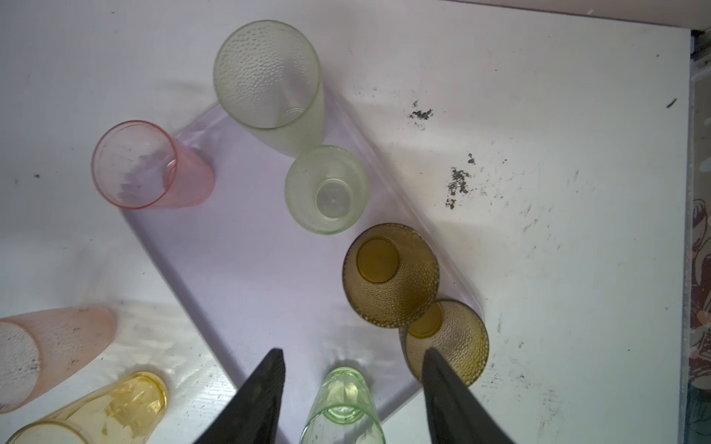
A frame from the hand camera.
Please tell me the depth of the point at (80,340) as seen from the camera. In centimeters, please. 24.3 cm
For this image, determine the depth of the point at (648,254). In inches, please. 11.8 in
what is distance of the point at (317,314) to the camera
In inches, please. 11.4 in
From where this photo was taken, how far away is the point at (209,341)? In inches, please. 11.1 in
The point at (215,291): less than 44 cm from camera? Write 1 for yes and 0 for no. 1
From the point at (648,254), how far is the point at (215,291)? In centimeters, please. 51.8 cm
